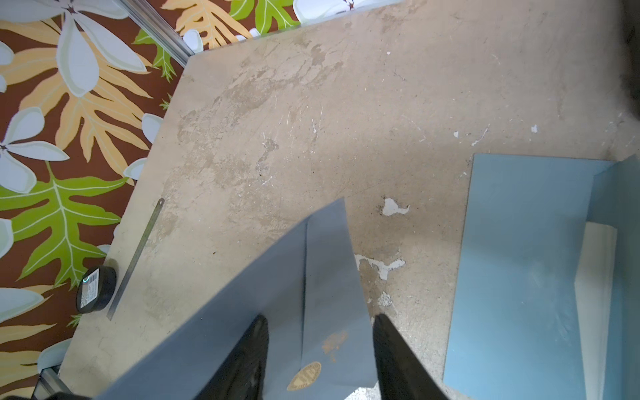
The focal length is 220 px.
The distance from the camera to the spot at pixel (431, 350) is 22 centimeters.
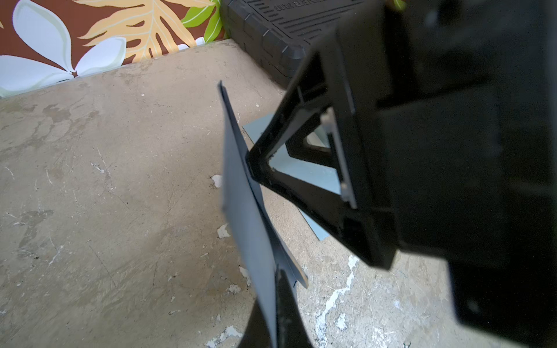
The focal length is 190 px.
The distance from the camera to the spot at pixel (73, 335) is 19 centimeters.
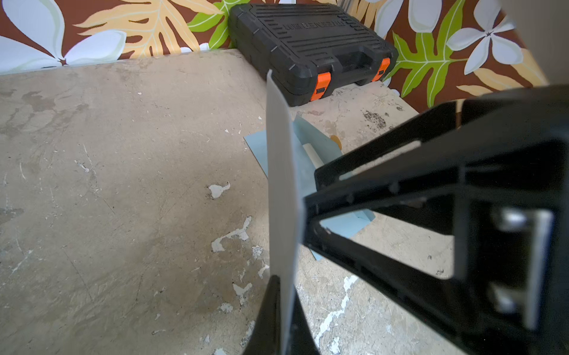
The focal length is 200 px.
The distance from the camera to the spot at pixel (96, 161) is 27 centimeters.
